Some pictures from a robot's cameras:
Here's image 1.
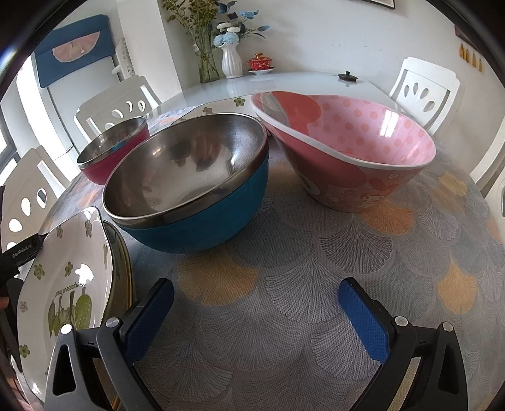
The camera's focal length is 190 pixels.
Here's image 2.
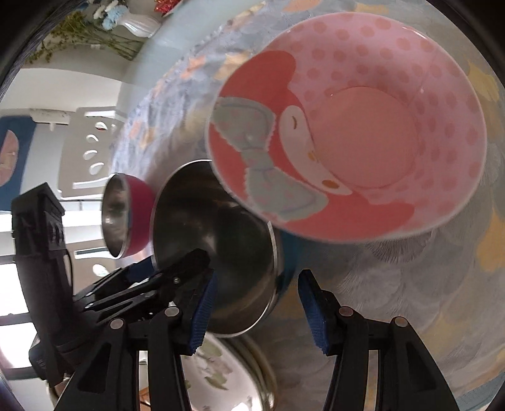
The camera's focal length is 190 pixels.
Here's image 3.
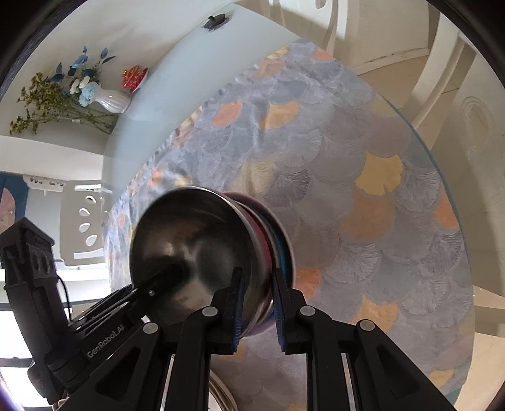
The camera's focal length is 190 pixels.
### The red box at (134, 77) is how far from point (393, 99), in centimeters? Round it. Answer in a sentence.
Going straight from point (393, 99) to the red box at (134, 77) covers 75 cm.

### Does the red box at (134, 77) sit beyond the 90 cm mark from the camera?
no

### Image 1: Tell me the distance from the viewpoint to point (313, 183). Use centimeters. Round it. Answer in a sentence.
The depth of point (313, 183) is 12 cm.

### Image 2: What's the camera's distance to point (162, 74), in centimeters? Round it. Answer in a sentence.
From the lens, point (162, 74) is about 27 cm away.

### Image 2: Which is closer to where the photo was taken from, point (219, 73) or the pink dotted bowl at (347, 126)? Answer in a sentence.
Of point (219, 73) and the pink dotted bowl at (347, 126), the camera is closer to the pink dotted bowl at (347, 126).

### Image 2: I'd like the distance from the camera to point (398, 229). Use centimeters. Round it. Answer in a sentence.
The camera sees point (398, 229) at a depth of 6 cm.

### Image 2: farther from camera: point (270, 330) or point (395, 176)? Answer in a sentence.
Between point (395, 176) and point (270, 330), the one that lies farther from the camera is point (270, 330).

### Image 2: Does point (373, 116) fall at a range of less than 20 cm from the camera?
yes

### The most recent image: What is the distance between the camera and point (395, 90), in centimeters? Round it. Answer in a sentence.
The camera sees point (395, 90) at a depth of 14 cm.

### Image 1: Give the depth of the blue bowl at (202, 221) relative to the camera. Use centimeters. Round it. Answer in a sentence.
The distance from the camera to the blue bowl at (202, 221) is 10 cm.

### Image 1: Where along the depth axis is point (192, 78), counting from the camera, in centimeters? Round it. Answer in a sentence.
Point (192, 78) has a depth from the camera of 68 cm.

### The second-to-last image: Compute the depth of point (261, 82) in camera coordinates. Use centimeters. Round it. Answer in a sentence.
Along the camera's viewing axis, point (261, 82) is 10 cm out.

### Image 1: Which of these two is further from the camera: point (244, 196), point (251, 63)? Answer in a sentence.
Between point (244, 196) and point (251, 63), the object deeper in the scene is point (251, 63).

